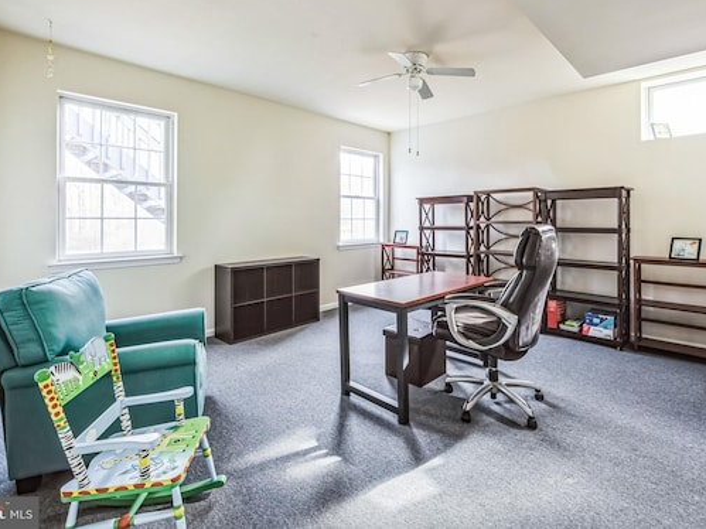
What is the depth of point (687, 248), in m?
3.650
